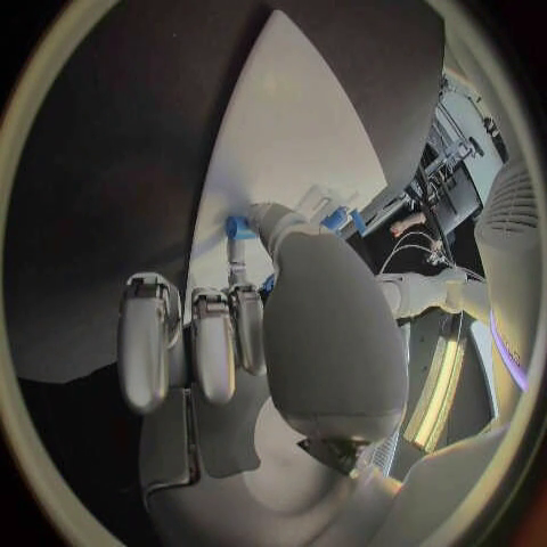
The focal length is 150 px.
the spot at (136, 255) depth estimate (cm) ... 9.0
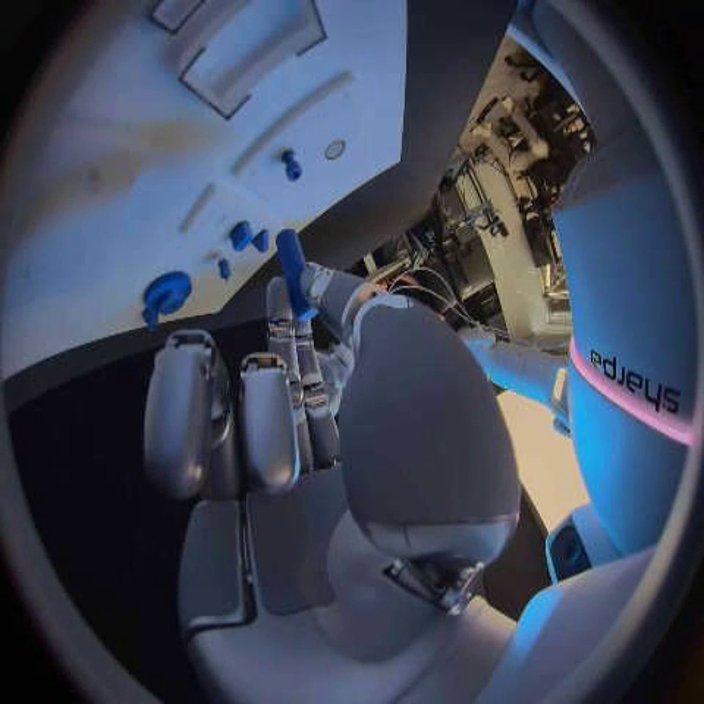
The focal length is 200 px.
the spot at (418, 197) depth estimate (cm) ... 39.6
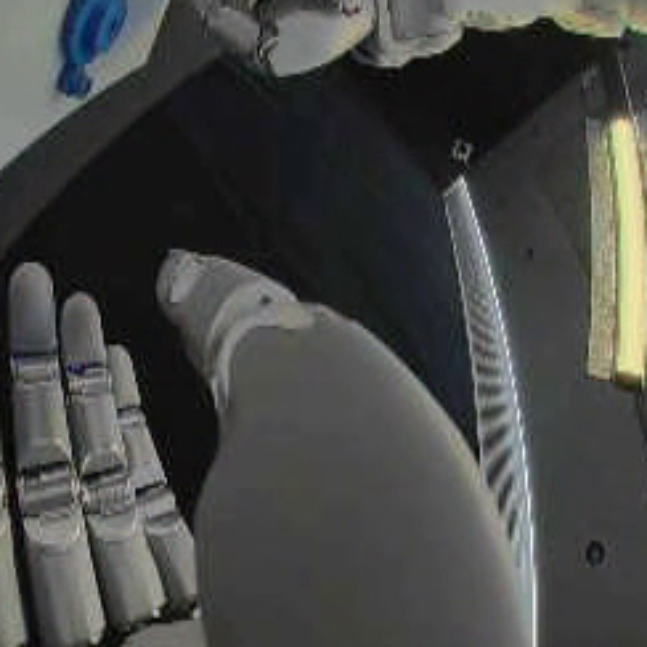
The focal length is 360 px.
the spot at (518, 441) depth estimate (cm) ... 172.6
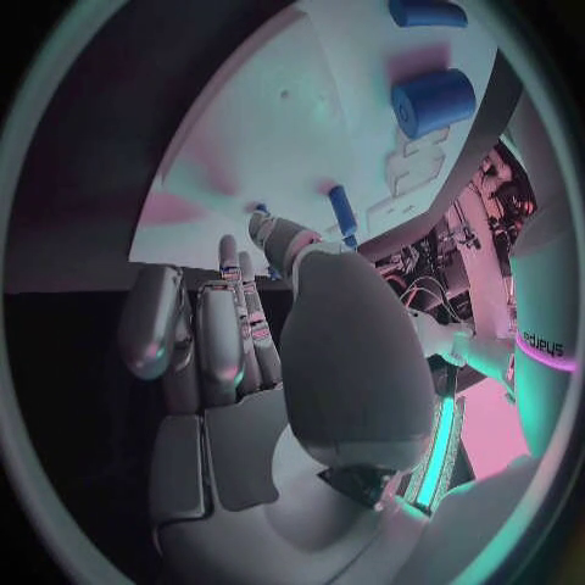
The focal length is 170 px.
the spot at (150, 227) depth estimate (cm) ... 11.6
